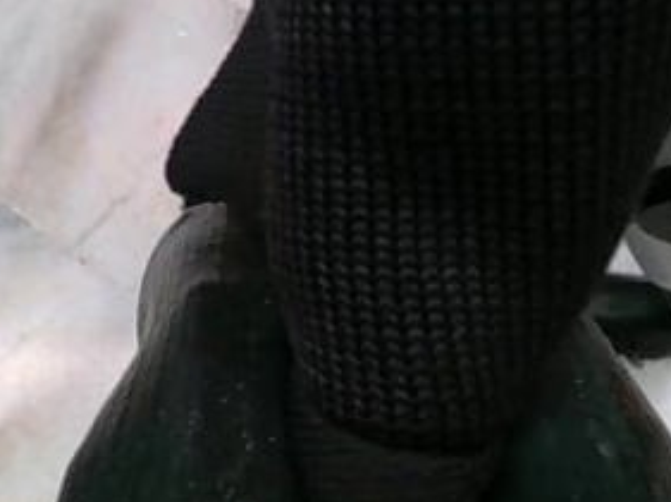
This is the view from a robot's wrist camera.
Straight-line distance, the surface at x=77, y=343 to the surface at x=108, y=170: 173 mm.
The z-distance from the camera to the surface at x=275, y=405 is 63 mm.
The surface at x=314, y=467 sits 61 mm from the camera.
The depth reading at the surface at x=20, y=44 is 998 mm.
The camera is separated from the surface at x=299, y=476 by 61 mm.
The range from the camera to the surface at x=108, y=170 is 933 mm.
